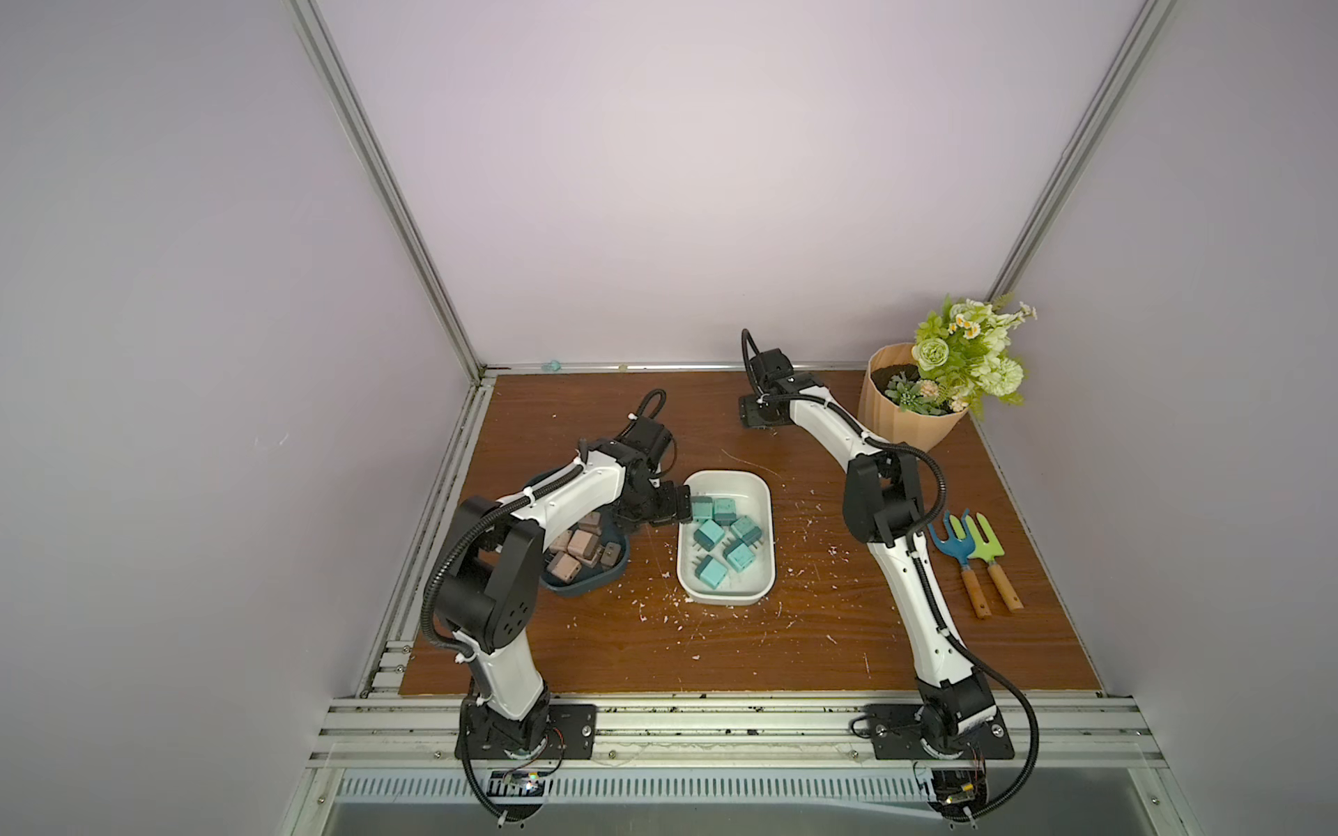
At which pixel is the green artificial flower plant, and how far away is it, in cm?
(962, 361), 86.3 cm
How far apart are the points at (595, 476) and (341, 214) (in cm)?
75.0
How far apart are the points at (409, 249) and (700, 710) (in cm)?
98.1
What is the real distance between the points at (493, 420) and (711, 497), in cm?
53.6
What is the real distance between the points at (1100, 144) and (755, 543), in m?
0.885
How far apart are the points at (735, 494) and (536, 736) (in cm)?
51.6
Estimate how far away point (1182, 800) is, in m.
0.696
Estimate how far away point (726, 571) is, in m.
0.890
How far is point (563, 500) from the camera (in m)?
0.556
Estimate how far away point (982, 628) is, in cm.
84.5
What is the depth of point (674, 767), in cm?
72.8
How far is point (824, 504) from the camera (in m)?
0.993
